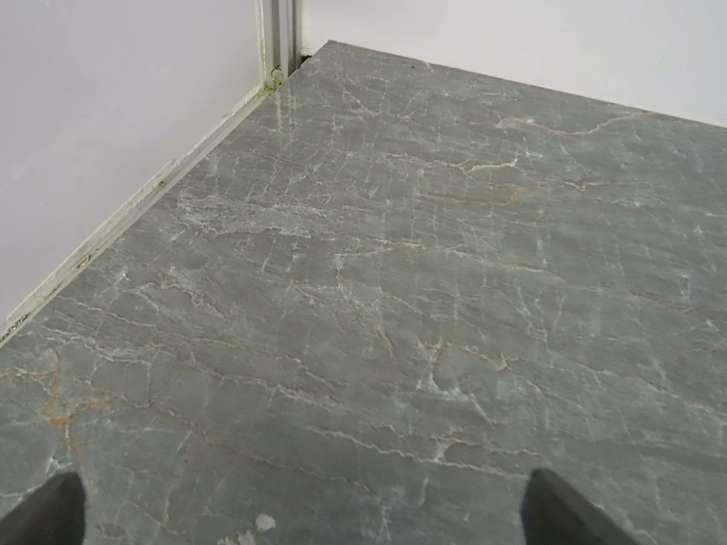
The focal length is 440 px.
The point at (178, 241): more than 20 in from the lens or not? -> nope
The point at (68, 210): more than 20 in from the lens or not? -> nope
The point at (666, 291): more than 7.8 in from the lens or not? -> yep
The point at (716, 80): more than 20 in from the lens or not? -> nope
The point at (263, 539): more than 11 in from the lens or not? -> nope
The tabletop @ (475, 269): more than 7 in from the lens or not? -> yep
